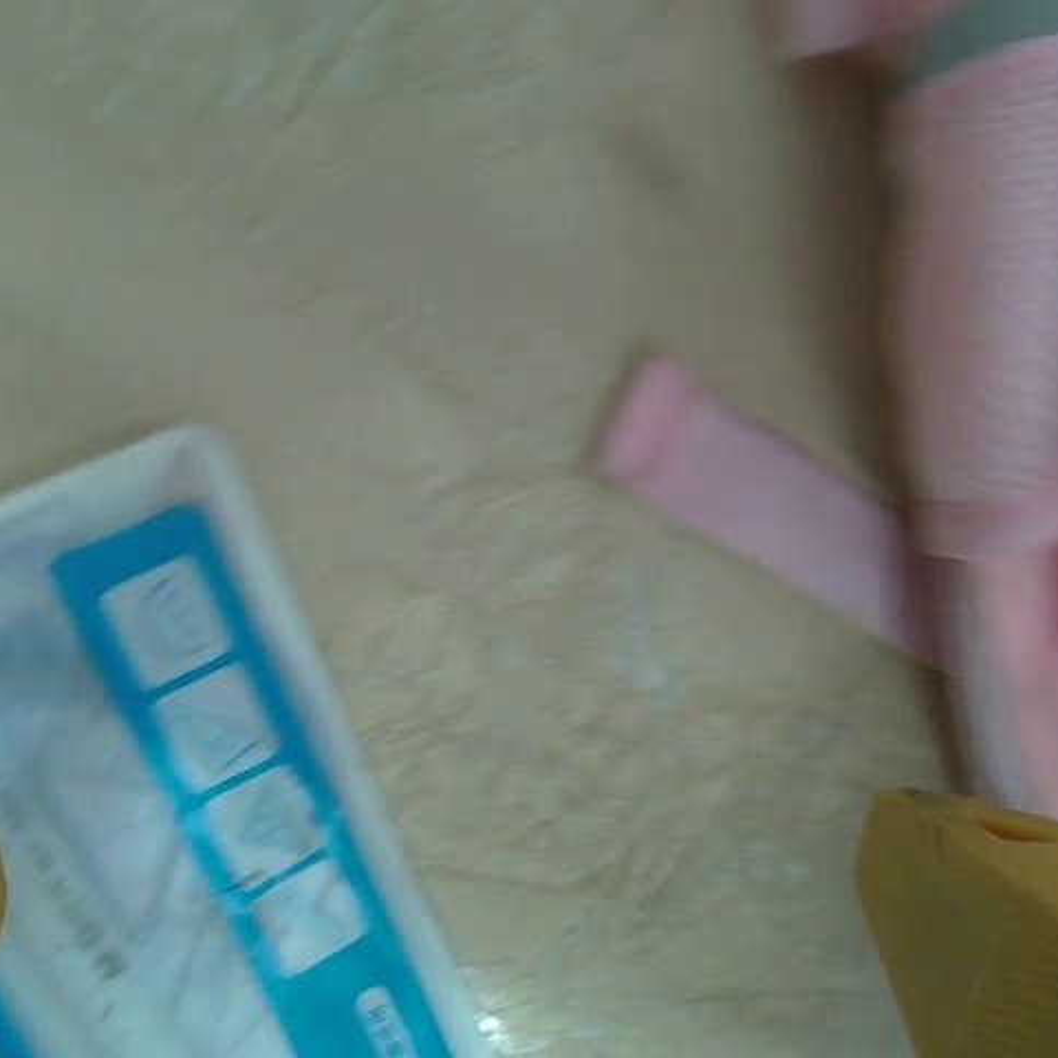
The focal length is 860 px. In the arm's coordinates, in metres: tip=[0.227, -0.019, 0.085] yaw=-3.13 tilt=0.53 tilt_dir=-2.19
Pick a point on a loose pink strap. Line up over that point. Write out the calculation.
Loose pink strap: at (752, 497)
Going straight down, the gripper lands at: (298, 696)
Offset right in the picture ≈ 0.097 m
Offset up in the picture ≈ 0.038 m
Picture right, in the arm's axes = (cos(yaw), sin(yaw)) = (cos(-3.13), sin(-3.13)) = (-1.000, -0.012)
Picture up, in the arm's axes = (-sin(yaw), cos(yaw)) = (0.012, -1.000)
Move = offset right × picture right + offset up × picture up = 0.097 × (-1.000, -0.012) + 0.038 × (0.012, -1.000) = (-0.097, -0.039) m
New position = tip + move = (0.227, -0.019) + (-0.097, -0.039) = (0.130, -0.058) m
Distance to move = √((-0.097)² + (-0.039)²) = 0.105 m
Already lined up (within 0.02 m)? 0.105 ≥ 0.02, so no
